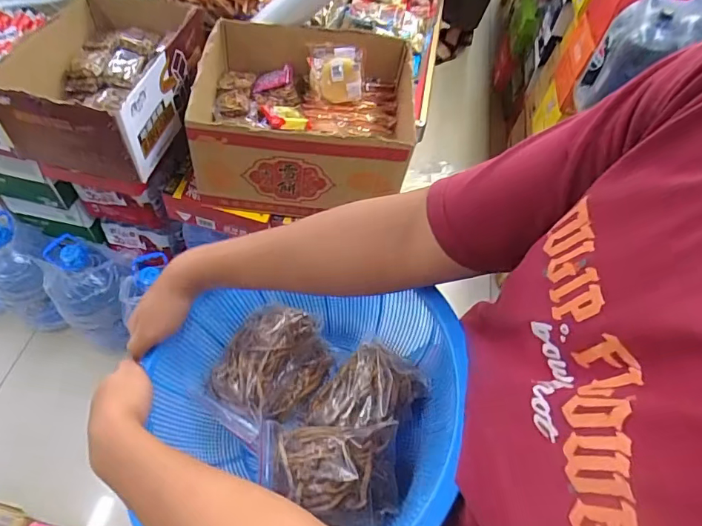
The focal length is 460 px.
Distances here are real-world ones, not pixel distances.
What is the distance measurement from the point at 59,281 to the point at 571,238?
1.397 metres

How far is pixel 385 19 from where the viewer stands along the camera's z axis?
1.245 metres

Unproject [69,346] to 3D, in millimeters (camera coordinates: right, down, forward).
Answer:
(-1270, 375, 1956)

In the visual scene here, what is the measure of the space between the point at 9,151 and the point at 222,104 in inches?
20.53

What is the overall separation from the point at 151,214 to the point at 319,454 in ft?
3.382

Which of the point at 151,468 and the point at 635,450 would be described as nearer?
the point at 635,450

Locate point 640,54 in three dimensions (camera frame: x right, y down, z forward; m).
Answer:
(0.684, -0.501, 1.192)

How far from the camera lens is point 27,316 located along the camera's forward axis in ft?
4.772

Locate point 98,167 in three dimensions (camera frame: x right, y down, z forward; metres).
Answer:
(-0.586, -0.219, 1.008)

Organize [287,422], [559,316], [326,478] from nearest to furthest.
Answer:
[559,316] < [326,478] < [287,422]

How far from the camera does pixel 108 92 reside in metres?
1.073

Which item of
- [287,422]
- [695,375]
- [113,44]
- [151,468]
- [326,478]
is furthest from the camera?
[113,44]

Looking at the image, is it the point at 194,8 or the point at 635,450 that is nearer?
the point at 635,450

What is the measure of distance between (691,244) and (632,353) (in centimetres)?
5.8

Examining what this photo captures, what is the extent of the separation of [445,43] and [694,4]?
1.618 metres

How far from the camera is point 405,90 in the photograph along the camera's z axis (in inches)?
46.20

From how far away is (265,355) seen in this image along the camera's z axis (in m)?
0.513

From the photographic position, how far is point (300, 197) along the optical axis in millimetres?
1026

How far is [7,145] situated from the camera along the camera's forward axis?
0.998 m

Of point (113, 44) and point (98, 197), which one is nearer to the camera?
point (113, 44)

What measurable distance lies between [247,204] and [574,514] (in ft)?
3.065

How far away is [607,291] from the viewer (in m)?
0.261

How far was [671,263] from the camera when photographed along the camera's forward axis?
23.8 centimetres
